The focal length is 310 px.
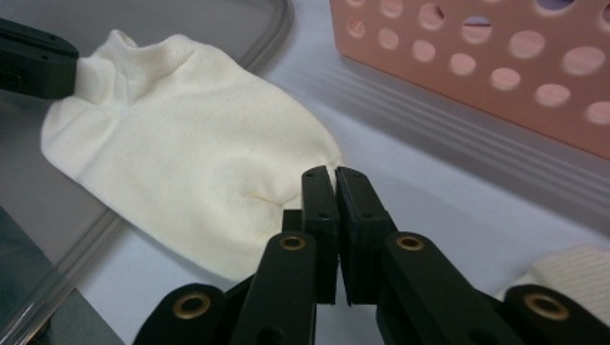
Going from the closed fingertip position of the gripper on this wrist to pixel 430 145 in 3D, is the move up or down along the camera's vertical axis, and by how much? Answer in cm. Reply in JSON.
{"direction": "up", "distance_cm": 1.9}

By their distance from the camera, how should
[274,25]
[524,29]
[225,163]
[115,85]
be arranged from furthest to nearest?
[274,25], [115,85], [225,163], [524,29]

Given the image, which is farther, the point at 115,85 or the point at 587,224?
the point at 115,85

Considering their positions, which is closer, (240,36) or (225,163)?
(225,163)

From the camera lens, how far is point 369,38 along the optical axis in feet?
0.426

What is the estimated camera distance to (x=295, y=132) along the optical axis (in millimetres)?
119

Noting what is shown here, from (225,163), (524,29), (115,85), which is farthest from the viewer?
(115,85)

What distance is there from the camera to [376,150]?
0.129m

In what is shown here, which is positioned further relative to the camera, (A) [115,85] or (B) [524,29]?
(A) [115,85]

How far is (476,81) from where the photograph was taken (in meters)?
0.115

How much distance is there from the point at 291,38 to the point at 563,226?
0.143 metres

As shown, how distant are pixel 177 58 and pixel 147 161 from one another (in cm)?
5.0

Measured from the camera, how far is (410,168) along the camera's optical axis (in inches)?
4.87

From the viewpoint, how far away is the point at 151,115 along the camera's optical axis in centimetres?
13.2

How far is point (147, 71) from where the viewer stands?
5.38 inches

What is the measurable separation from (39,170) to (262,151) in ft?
0.385

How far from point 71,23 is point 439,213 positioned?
0.796 ft

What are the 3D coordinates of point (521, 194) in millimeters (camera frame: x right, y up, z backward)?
(79, -8, -113)

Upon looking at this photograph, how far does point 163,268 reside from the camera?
0.119 metres

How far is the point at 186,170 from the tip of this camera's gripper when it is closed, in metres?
0.055

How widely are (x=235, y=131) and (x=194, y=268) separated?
53mm

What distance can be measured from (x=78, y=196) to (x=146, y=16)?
0.118 meters

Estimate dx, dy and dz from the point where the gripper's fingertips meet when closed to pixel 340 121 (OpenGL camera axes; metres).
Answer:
(0.007, 0.031, -0.026)

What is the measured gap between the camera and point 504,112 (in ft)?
0.392

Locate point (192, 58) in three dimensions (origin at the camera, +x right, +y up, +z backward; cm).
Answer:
(-5.0, 5.2, -13.9)

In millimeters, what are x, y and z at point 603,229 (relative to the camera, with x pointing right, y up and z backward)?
(101, -19, -104)

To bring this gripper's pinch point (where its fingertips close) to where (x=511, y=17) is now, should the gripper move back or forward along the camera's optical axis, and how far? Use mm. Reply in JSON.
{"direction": "back", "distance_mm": 23}
